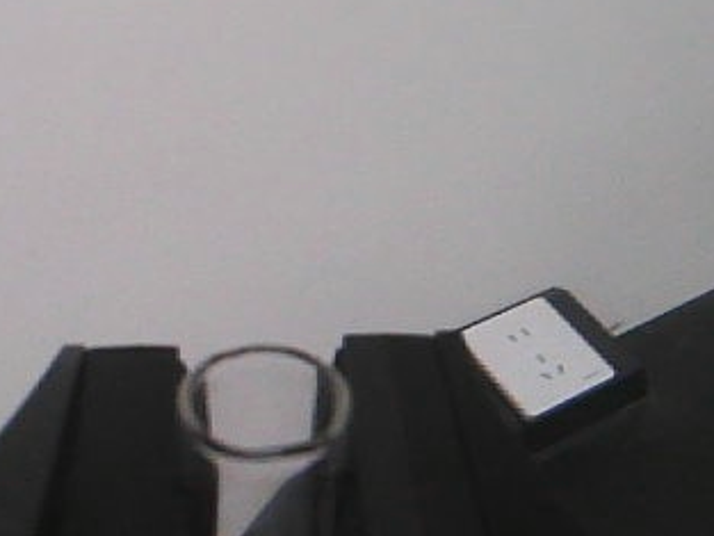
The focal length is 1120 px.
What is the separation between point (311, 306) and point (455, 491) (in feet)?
2.376

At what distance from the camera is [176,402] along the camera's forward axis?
110 millimetres

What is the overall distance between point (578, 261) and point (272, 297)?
0.286 m

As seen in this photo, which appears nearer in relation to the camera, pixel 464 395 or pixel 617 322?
pixel 464 395

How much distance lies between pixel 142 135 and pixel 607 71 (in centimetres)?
40.8

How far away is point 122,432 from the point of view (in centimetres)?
10.7

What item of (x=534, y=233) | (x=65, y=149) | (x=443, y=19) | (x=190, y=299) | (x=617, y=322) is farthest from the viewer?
(x=617, y=322)

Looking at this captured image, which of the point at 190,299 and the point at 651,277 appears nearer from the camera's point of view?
the point at 190,299

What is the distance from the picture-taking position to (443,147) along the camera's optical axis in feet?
2.807

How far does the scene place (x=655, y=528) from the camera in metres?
0.747

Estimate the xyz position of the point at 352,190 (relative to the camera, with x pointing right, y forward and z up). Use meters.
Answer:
(-0.002, 0.819, 0.056)

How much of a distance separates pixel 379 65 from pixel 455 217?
0.139 meters

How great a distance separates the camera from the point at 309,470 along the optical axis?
3.99 inches

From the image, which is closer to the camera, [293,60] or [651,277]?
[293,60]

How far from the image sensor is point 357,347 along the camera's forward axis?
0.402 feet

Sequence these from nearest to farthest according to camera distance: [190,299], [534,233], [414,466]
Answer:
1. [414,466]
2. [190,299]
3. [534,233]

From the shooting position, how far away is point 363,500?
98mm

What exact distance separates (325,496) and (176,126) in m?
0.650

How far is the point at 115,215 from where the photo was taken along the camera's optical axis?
0.722 m

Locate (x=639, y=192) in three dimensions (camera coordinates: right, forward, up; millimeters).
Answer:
(237, 976, 65)

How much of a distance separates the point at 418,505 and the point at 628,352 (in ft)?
2.685

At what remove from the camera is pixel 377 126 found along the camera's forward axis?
32.22 inches

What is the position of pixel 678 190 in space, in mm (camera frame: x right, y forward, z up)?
(275, 1001, 69)
